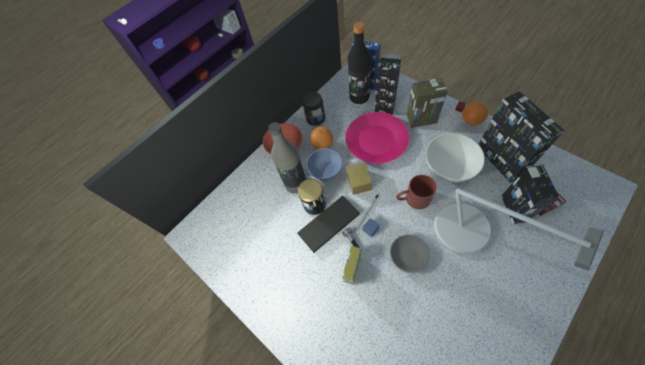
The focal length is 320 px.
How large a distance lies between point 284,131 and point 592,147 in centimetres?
169.0

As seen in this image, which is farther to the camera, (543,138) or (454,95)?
(454,95)

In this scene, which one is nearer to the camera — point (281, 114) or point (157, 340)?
point (281, 114)

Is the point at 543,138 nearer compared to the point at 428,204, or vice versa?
the point at 543,138

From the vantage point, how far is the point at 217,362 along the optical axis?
4.670 ft

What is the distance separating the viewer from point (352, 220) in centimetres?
97.8

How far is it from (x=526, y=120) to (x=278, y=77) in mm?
816

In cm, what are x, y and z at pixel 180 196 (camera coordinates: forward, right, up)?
(113.2, -50.2, -5.0)

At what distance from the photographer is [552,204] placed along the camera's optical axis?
0.911 m

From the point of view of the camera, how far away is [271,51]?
3.580 feet

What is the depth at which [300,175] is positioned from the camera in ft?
3.192

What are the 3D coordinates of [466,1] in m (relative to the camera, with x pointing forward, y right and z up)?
(2.404, 1.084, 1.358)

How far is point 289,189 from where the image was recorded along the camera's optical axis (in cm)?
103.2

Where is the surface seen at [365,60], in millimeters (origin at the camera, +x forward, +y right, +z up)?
(1032, 139, 394)

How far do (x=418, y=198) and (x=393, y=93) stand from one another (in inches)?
14.81

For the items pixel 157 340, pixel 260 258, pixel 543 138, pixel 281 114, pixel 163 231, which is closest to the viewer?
pixel 543 138

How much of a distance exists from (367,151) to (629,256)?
136.1 cm

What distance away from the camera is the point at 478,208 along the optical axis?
942mm

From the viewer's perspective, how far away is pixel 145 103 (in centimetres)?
225.6

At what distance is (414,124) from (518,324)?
25.89 inches

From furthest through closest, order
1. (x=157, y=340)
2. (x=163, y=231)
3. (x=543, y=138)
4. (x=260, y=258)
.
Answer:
1. (x=157, y=340)
2. (x=163, y=231)
3. (x=260, y=258)
4. (x=543, y=138)

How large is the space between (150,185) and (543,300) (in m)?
1.161

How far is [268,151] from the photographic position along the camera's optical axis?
3.616 ft
